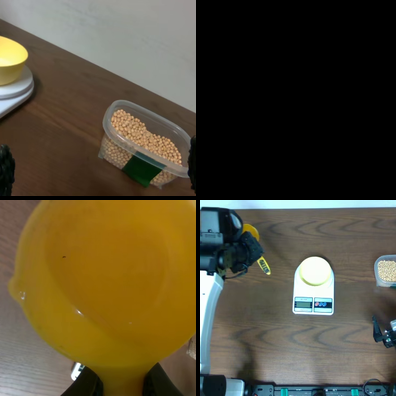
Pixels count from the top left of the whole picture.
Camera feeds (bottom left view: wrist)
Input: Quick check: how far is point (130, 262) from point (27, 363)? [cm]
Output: ~31.0 cm
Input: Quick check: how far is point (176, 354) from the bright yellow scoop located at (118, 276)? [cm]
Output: ~47.6 cm
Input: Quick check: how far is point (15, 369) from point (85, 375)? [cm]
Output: ~30.0 cm
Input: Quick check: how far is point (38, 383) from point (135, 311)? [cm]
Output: ~31.9 cm
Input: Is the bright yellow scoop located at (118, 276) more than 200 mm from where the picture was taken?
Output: no
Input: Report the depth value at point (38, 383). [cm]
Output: ~33.6 cm
